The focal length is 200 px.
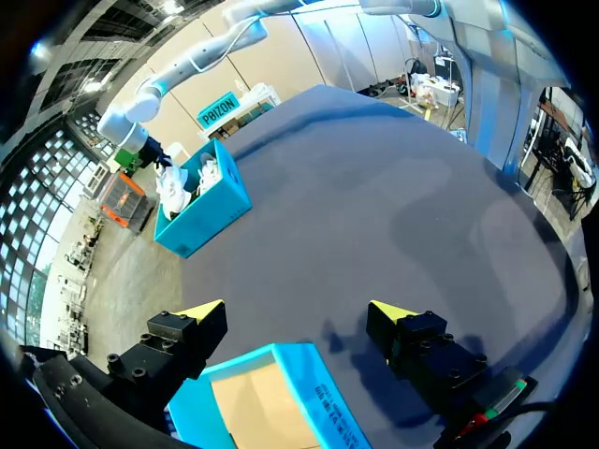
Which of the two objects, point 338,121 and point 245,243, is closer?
point 245,243

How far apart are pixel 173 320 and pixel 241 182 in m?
0.624

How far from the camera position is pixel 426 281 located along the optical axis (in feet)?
0.973

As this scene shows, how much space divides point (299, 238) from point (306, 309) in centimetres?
16.3

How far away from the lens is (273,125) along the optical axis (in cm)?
83.0

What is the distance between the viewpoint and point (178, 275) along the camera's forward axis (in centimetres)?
180.9

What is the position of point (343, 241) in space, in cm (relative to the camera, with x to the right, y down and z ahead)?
(9.7, 2.6, 40.8)

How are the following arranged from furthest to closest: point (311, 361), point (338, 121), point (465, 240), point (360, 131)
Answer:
1. point (338, 121)
2. point (360, 131)
3. point (465, 240)
4. point (311, 361)

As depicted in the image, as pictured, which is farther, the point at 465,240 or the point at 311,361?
the point at 465,240

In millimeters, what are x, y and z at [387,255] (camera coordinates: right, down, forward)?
(174, 51, 353)

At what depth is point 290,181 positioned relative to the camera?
57.1 cm

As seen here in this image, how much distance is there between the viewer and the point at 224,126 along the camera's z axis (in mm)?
1591

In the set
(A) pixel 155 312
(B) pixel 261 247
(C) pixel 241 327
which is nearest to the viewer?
(C) pixel 241 327

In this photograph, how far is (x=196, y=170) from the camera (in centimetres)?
75.7

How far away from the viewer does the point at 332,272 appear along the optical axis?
38.4 centimetres

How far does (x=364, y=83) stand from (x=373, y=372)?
111.51 inches

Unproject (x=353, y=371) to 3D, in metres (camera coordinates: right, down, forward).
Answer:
(0.096, 0.248, 0.269)

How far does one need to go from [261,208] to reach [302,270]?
240 mm

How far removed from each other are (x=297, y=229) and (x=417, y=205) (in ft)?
0.941

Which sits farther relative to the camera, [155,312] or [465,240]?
[155,312]

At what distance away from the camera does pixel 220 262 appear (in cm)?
52.2

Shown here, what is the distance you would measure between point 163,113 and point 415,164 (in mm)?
2639

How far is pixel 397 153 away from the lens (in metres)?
0.465
